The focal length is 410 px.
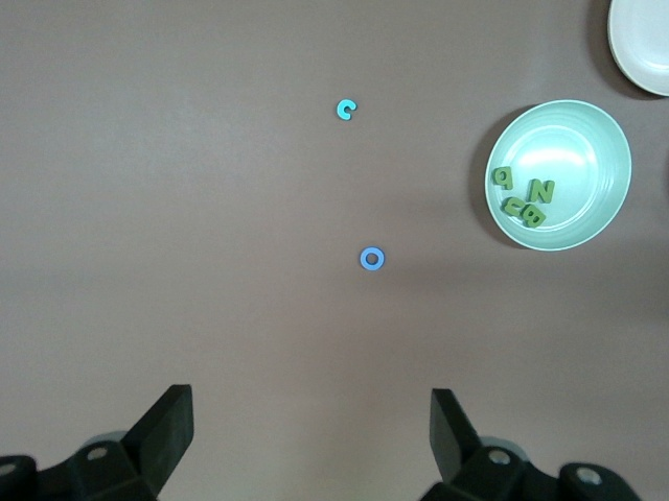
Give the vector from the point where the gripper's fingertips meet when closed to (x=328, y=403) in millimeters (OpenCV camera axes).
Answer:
(-3, 165, 455)

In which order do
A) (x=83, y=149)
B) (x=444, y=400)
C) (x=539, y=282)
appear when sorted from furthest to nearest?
1. (x=539, y=282)
2. (x=83, y=149)
3. (x=444, y=400)

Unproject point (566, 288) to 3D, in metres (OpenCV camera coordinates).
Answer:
(0.336, 0.050, 0.593)

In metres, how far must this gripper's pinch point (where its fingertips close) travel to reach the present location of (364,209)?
0.418

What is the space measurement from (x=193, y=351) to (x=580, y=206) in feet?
1.939

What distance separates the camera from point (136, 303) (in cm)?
57.8

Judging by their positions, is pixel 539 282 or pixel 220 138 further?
pixel 539 282

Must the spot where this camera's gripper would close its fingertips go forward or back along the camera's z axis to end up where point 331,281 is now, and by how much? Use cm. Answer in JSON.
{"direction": "forward", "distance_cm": 41.6}

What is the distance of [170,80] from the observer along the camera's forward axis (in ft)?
1.701

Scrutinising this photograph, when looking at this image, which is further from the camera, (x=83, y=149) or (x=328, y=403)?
(x=328, y=403)

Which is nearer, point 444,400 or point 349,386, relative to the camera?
point 444,400

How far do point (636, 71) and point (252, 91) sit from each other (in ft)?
1.639

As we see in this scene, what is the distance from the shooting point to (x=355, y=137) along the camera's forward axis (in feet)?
1.773

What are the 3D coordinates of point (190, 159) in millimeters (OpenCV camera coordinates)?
(-196, -128, 539)

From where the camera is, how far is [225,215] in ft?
1.825

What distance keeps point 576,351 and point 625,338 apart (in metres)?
0.077

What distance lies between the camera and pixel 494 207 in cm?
54.6

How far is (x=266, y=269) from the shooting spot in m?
0.574

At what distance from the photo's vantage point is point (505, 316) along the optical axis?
600 mm

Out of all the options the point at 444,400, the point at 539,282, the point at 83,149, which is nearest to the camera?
the point at 444,400

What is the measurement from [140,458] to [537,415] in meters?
0.670

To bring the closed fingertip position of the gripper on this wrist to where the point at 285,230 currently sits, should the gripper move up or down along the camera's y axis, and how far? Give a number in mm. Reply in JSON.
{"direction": "up", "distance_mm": 97}

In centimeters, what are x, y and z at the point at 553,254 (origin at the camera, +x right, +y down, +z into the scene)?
(31.2, -0.1, 58.2)

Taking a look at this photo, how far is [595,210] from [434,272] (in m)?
0.236

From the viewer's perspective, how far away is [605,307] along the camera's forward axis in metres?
0.601

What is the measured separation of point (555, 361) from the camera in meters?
0.617

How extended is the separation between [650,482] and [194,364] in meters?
0.762
